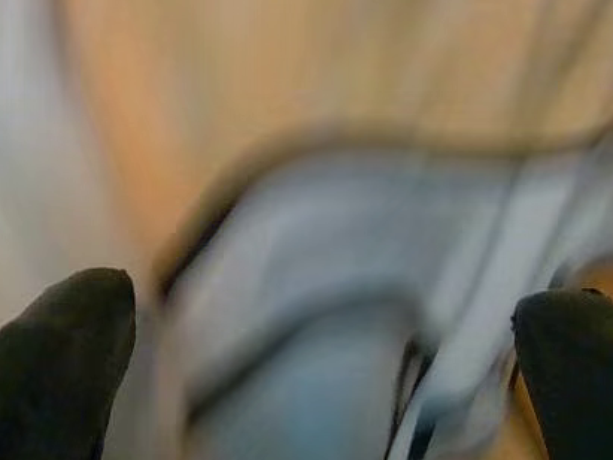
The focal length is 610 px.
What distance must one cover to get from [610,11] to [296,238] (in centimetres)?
13.2

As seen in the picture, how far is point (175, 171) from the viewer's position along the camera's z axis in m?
0.110

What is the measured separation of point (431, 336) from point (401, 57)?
0.240ft

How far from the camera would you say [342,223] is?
0.429ft

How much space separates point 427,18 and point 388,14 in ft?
0.039

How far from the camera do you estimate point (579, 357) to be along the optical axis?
0.083 metres

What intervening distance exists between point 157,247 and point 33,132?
0.032 m

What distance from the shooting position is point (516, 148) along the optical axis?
0.173 m

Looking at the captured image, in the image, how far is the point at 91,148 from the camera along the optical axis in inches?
4.24

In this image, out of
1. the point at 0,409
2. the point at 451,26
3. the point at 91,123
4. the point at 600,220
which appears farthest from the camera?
the point at 600,220

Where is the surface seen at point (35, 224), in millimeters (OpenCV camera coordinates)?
(-51, -1, 110)

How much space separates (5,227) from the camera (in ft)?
0.359

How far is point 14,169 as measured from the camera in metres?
0.113

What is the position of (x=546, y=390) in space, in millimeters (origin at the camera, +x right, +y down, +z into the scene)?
(36, 24, 92)

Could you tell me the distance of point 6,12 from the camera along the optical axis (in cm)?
11.3

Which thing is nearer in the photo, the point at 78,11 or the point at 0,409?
the point at 0,409

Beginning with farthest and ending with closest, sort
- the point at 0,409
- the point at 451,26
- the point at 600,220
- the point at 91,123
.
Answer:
the point at 600,220 → the point at 451,26 → the point at 91,123 → the point at 0,409

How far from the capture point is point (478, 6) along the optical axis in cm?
15.3

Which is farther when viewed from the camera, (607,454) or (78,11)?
(78,11)

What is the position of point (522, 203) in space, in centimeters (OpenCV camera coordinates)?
(6.4, -0.7, 18.4)

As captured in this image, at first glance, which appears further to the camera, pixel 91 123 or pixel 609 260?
pixel 609 260

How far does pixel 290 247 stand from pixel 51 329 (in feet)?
0.178

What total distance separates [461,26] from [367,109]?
37 mm
